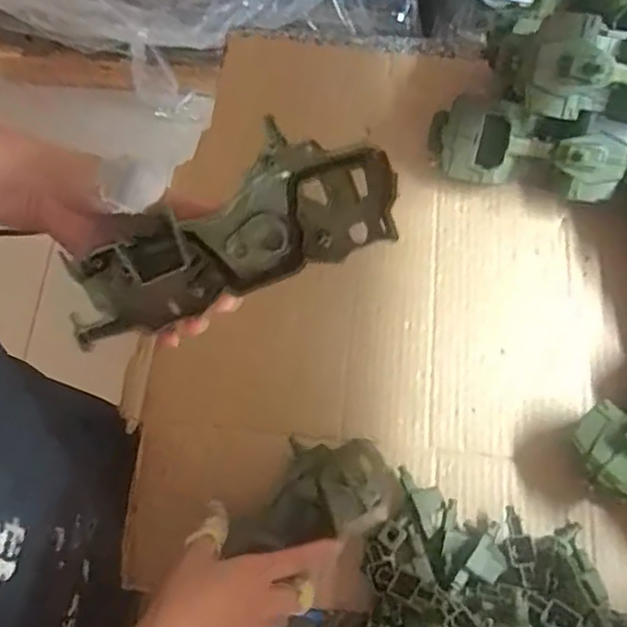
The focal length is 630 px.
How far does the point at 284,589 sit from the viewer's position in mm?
430

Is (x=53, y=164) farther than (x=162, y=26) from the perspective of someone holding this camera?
No

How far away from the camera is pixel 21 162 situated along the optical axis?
35.4cm

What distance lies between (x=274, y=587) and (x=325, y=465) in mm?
101

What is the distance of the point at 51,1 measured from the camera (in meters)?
1.354

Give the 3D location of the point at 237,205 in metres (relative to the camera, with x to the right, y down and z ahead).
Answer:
(-0.040, -0.057, 0.341)

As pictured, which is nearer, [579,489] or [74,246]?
[74,246]

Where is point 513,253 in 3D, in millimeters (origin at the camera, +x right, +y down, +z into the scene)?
(194, -57, 613)

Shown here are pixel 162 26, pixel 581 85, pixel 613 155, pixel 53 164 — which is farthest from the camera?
pixel 162 26

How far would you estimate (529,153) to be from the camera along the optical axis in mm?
617

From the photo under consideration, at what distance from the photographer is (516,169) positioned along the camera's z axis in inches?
25.13

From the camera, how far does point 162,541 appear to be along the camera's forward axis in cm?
48.8

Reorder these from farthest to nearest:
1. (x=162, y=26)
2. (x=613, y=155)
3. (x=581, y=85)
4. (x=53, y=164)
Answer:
1. (x=162, y=26)
2. (x=613, y=155)
3. (x=581, y=85)
4. (x=53, y=164)

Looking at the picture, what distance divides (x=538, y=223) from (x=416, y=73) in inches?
8.95

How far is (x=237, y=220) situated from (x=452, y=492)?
1.006 feet

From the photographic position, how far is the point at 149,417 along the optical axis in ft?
1.789

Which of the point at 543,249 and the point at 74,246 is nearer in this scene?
the point at 74,246

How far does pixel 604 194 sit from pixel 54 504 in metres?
0.540

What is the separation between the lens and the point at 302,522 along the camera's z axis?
18.68 inches

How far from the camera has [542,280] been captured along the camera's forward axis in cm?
60.7

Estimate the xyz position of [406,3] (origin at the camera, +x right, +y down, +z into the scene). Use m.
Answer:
(0.190, -0.626, 1.325)

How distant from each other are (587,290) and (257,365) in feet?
1.055

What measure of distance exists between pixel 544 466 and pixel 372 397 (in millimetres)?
157
